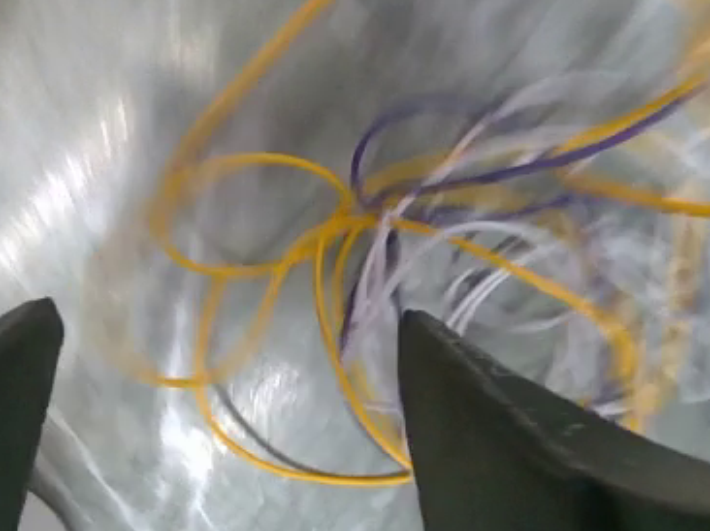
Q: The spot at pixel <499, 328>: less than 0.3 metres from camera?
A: Yes.
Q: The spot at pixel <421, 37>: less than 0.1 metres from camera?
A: No.
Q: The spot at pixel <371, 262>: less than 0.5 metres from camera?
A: Yes.
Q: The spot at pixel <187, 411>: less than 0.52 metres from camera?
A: Yes.
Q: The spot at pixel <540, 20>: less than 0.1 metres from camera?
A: No.
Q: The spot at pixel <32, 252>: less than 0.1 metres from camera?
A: No.
